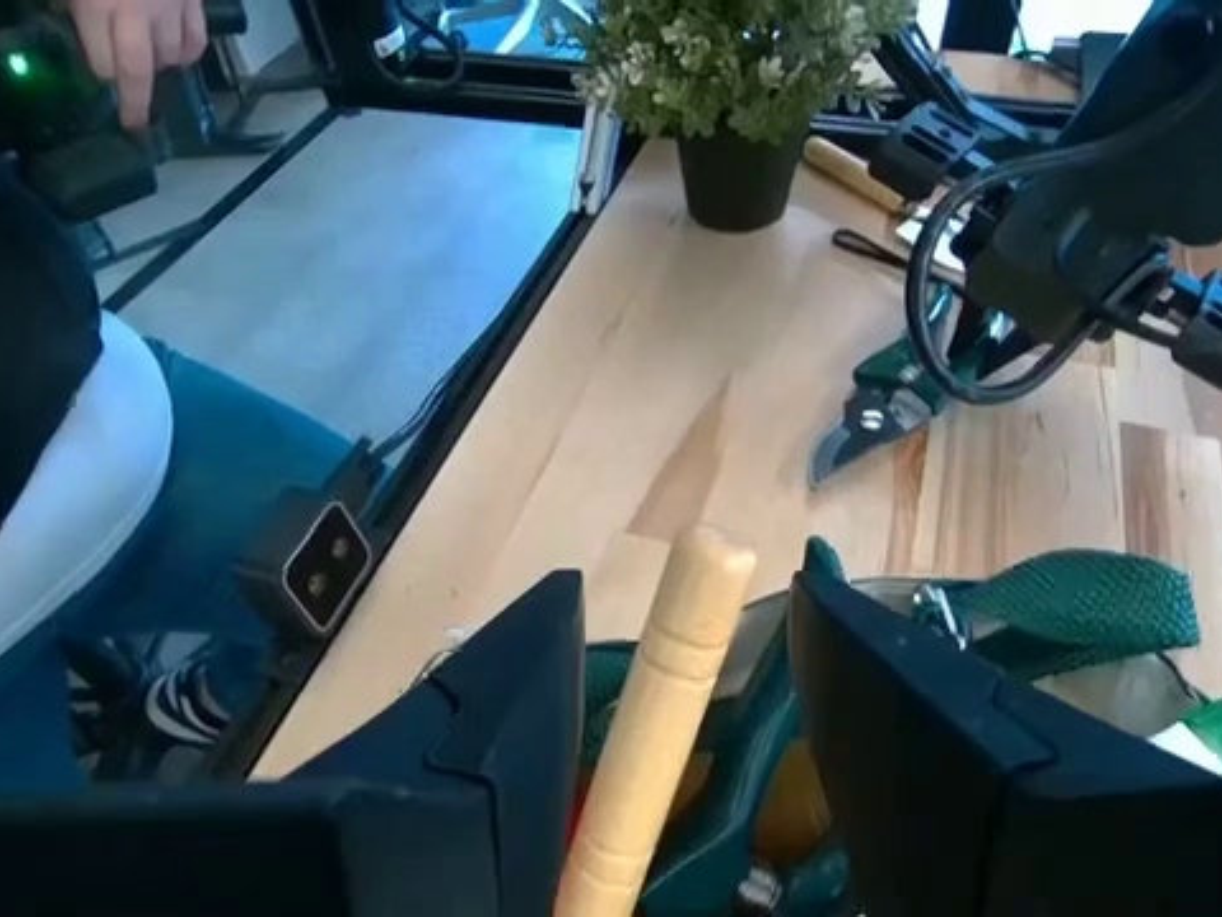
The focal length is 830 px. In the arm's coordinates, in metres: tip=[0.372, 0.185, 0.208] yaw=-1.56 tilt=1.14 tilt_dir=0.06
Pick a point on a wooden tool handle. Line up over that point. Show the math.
Wooden tool handle: at (660, 689)
Spot straight below the gripper: (720, 854)
Error right in the image ≈ -0.008 m
Error up in the image ≈ 0.009 m
Image right, in the arm's axes = (cos(yaw), sin(yaw)) = (cos(-1.56), sin(-1.56)) = (0.011, -1.000)
Image up, in the arm's axes = (-sin(yaw), cos(yaw)) = (1.000, 0.011)
Move = error right × image right + error up × image up = -0.008 × (0.011, -1.000) + 0.009 × (1.000, 0.011) = (0.009, 0.008) m
Goal = tip + move = (0.372, 0.185) + (0.009, 0.008) = (0.381, 0.193) m
Distance to move = √(0.009² + 0.008²) = 0.012 m
Lined up before moving (within 0.02 m)? 0.012 < 0.02, so yes
